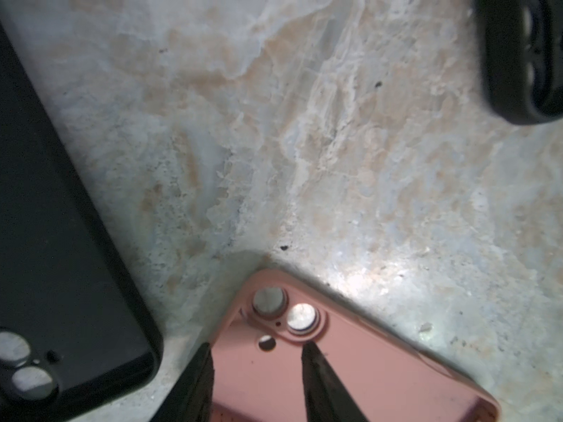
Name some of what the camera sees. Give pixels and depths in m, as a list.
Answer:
- pink case (343, 364): 0.115 m

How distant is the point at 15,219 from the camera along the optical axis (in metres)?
0.075

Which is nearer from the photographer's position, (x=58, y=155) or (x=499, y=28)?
(x=58, y=155)

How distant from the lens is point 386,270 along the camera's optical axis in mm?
113

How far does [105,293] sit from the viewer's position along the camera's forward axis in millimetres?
86

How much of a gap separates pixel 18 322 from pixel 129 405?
0.192 ft

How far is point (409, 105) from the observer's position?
0.099 meters

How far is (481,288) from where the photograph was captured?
0.409 feet

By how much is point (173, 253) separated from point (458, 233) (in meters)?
0.125

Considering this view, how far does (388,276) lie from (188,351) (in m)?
0.096

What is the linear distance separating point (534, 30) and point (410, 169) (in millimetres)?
52

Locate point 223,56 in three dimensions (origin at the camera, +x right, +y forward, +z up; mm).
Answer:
(-21, 82, 51)

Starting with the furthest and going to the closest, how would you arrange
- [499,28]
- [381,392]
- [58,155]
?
1. [381,392]
2. [499,28]
3. [58,155]

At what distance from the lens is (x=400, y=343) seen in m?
0.119

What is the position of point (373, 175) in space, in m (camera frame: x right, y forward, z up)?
(0.037, 0.102, 0.013)

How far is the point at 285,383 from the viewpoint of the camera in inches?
4.40

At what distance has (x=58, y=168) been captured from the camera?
0.075 metres

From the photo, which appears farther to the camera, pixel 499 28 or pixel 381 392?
pixel 381 392
